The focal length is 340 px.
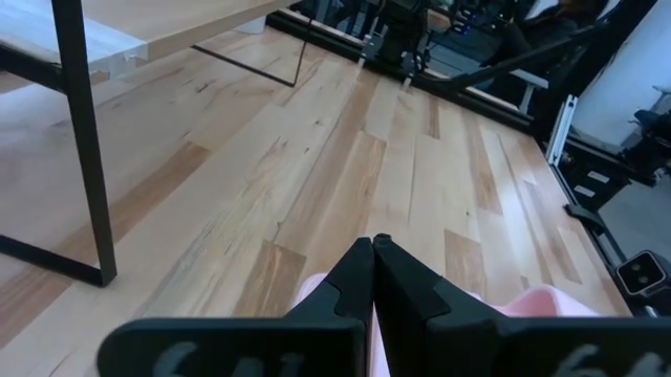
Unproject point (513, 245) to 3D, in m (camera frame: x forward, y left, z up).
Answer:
(0.409, -0.211, -0.065)

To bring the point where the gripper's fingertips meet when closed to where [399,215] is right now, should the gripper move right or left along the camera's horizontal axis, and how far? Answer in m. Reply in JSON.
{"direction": "right", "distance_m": 0.059}

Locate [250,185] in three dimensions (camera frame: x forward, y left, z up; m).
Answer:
(0.337, 0.088, 0.006)

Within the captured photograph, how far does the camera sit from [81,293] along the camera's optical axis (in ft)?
0.692

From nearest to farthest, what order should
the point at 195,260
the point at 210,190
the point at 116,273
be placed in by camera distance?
the point at 116,273 → the point at 195,260 → the point at 210,190

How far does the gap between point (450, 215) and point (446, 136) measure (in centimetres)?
22.6

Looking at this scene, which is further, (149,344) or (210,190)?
(210,190)

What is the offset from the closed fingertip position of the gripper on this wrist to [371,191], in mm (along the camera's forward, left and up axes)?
(287, -28, 20)

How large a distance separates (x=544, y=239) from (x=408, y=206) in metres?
0.201

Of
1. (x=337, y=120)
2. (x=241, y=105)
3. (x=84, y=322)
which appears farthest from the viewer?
(x=337, y=120)

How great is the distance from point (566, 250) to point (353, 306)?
48.5 cm

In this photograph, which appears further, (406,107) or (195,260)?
(406,107)

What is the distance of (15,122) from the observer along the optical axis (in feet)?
0.979

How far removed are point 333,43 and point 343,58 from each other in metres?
0.040

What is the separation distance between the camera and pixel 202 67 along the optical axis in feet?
1.605

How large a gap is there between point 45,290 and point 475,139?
2.061 ft

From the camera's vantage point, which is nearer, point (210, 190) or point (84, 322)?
point (84, 322)

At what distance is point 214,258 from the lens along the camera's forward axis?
0.262m

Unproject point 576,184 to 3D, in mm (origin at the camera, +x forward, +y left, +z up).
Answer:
(780, -550, 17)

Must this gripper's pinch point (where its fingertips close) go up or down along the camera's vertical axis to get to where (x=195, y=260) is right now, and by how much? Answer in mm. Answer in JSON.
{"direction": "down", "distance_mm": 32}

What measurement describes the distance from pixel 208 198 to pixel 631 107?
14.386 ft

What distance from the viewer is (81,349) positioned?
0.190 meters

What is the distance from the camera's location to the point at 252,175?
0.348 m

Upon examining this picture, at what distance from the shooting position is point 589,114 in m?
3.561

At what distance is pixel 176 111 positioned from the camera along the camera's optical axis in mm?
389

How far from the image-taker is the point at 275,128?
0.431 metres

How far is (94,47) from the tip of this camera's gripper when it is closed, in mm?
153
